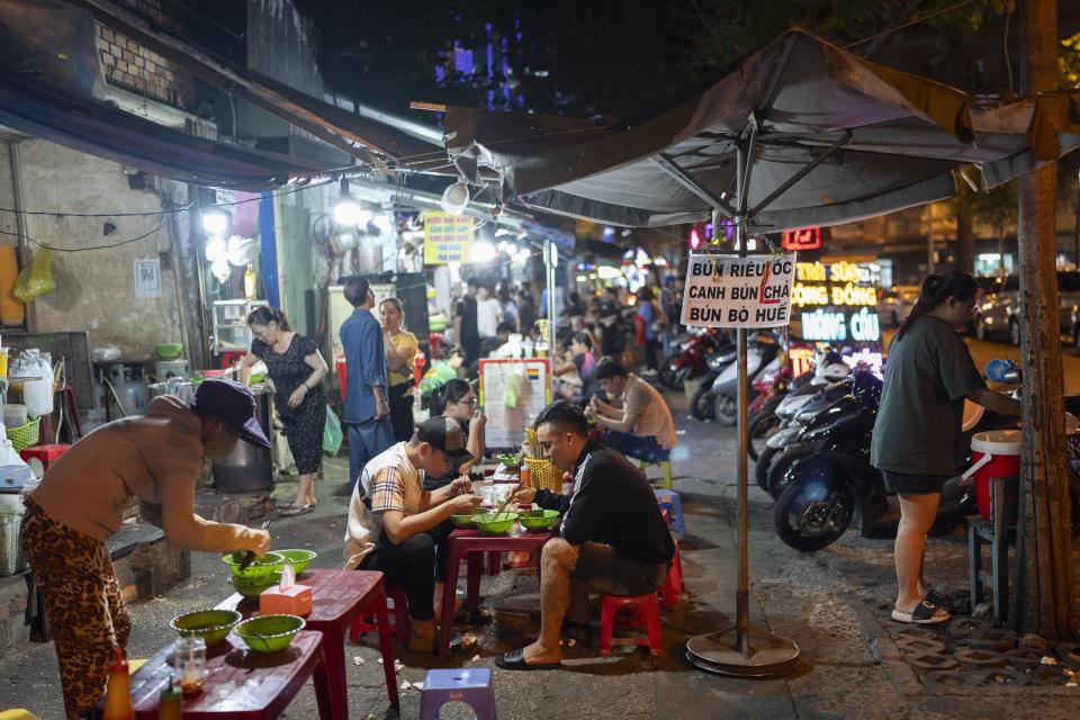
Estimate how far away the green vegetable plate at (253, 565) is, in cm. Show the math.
Edges: (221, 560), (284, 559)
Physical span ≈ 29.7 cm
Apparent span = √((284 − 221)² + (560 − 559)²) = 63 px
Focal length ≈ 960 px
Distance = focal length × physical span / apparent span = 960 × 29.7 / 63 = 452.6 cm
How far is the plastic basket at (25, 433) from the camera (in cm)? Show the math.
Edges: (5, 431), (39, 431)
Physical span ≈ 26.3 cm
Apparent span = 39 − 5 = 34 px
Distance = focal length × physical span / apparent span = 960 × 26.3 / 34 = 742.6 cm
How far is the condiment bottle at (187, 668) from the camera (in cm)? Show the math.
Edges: (189, 634), (189, 696)
Physical span ≈ 21.4 cm
Apparent span = 696 − 634 = 62 px
Distance = focal length × physical span / apparent span = 960 × 21.4 / 62 = 331.4 cm
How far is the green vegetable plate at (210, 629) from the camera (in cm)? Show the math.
Edges: (170, 625), (241, 617)
Physical span ≈ 29.0 cm
Apparent span = √((241 − 170)² + (625 − 617)²) = 71 px
Distance = focal length × physical span / apparent span = 960 × 29.0 / 71 = 392.1 cm
